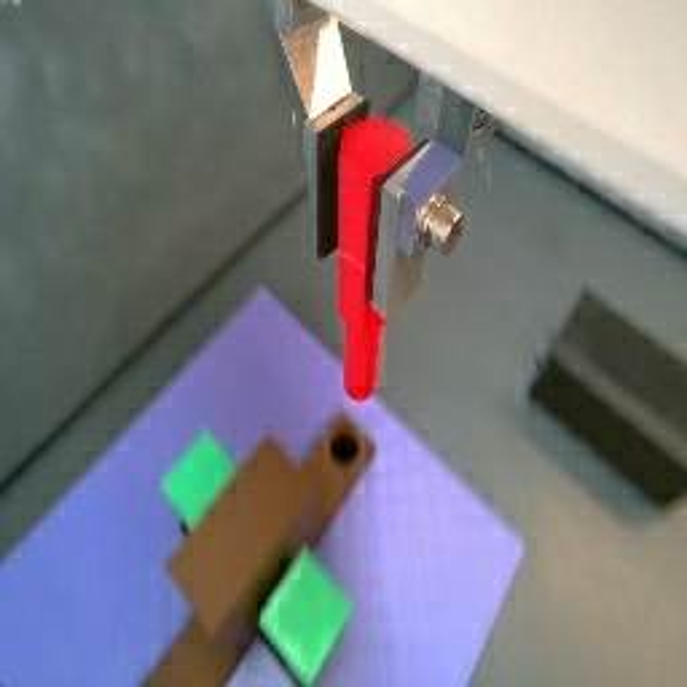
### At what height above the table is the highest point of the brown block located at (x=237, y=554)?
133 mm.

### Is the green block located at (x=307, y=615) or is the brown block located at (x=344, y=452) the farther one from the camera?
The brown block.

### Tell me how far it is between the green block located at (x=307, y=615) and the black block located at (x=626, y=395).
322 mm.

